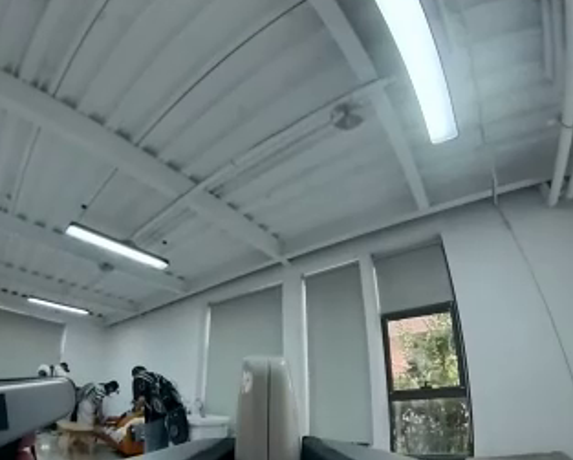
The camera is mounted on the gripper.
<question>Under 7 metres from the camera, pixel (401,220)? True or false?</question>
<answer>true</answer>
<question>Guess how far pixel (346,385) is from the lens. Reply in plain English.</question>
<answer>2.74 metres from the camera.</answer>
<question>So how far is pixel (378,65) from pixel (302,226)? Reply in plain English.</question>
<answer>Roughly 2.01 metres.</answer>
